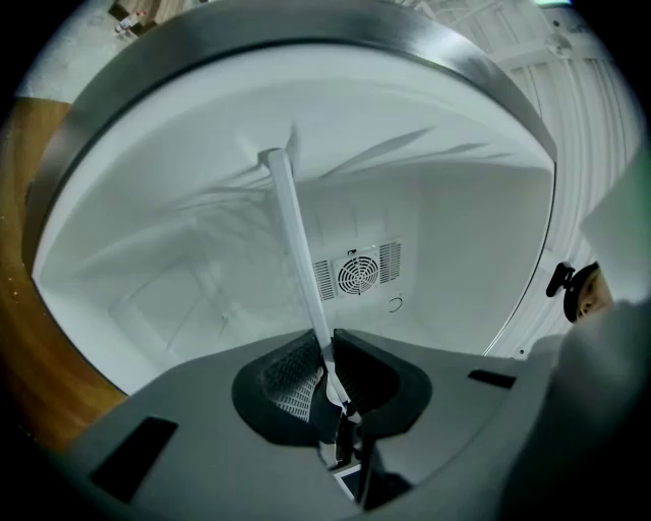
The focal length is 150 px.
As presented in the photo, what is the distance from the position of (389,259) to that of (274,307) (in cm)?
23.4

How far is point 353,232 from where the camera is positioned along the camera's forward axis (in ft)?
0.795

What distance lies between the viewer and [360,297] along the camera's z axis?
301 mm

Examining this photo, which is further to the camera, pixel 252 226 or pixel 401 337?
pixel 401 337

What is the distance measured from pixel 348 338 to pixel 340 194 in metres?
0.192

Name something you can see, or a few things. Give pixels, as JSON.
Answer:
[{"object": "shelf", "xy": [292, 244]}]

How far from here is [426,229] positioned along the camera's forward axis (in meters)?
0.255

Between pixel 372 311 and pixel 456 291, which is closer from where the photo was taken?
pixel 456 291

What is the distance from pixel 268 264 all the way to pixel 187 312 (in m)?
0.138

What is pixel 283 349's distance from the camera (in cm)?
7.1

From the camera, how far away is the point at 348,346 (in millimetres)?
80

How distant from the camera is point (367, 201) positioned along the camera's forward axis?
0.225 metres

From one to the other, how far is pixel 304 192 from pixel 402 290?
28.1 cm

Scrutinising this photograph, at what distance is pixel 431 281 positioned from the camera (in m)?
0.267

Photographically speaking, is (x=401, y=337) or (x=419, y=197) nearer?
(x=419, y=197)

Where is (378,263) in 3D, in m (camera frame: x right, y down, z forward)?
(0.098, 0.010, 0.276)

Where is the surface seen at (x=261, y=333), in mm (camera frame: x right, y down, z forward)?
(-135, 159, 291)

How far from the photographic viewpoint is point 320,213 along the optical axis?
0.726 feet
